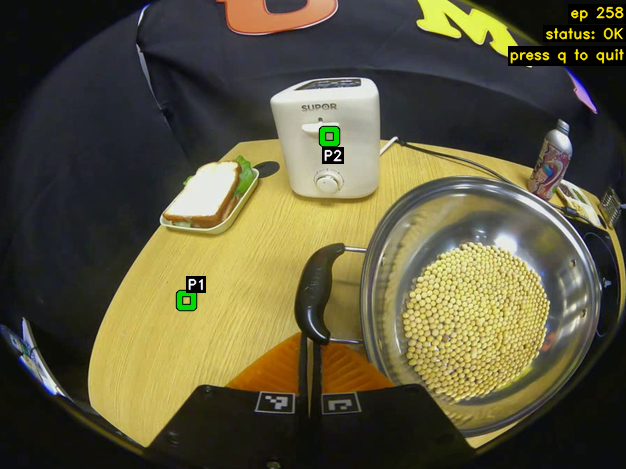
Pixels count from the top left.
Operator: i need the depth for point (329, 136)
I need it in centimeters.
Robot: 21.0
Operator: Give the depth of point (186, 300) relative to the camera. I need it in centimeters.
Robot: 20.8
